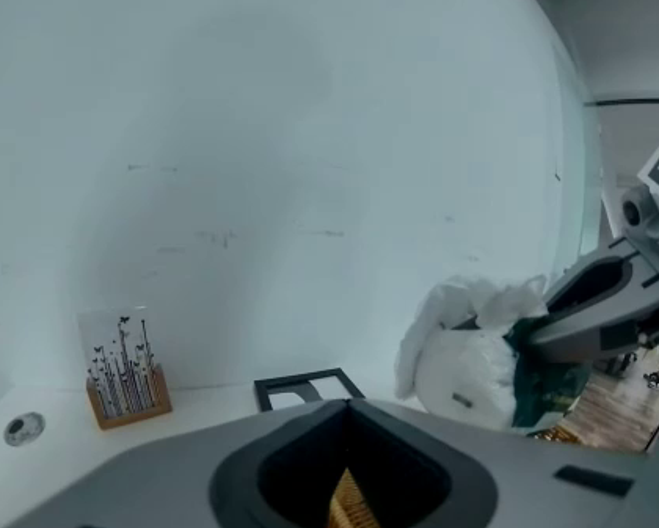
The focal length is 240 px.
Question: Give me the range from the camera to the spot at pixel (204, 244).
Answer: Close to 29.6 cm.

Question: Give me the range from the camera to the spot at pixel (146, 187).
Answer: Close to 25.6 cm.

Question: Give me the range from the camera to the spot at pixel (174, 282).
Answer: Close to 28.5 cm.

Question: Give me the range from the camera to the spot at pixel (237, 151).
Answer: Close to 29.6 cm.

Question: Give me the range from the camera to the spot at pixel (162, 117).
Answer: Close to 24.8 cm.

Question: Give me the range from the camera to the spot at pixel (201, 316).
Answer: Close to 30.2 cm.

